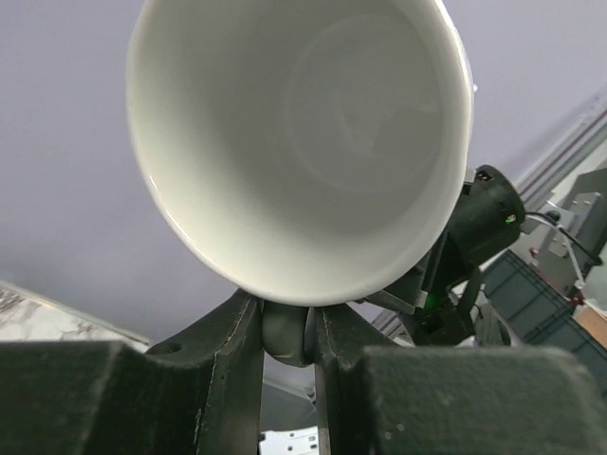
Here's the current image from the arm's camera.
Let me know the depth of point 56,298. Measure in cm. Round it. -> about 64 centimeters
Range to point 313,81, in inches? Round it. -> about 6 inches
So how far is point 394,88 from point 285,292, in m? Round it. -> about 0.08 meters
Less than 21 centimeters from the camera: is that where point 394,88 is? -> yes
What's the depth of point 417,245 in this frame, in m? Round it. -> about 0.09 meters
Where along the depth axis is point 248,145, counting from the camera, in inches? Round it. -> about 5 inches
